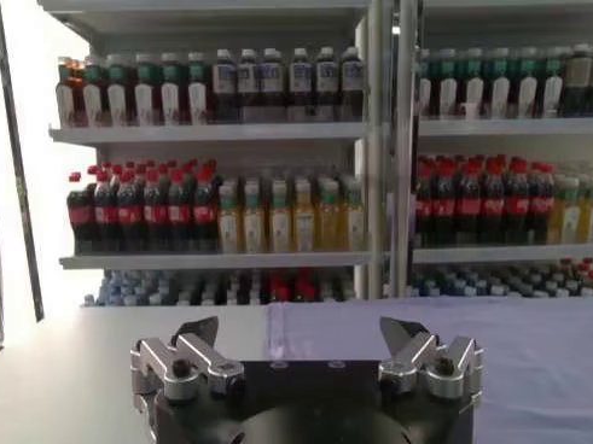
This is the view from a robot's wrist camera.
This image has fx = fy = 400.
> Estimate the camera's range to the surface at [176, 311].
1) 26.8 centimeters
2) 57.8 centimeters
2) 57.8 centimeters
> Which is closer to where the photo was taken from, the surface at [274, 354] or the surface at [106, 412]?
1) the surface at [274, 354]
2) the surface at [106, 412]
2) the surface at [106, 412]
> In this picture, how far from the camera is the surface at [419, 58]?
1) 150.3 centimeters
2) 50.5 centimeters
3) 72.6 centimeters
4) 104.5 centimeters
4) 104.5 centimeters
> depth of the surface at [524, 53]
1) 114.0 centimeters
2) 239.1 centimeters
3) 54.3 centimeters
1) 114.0 centimeters
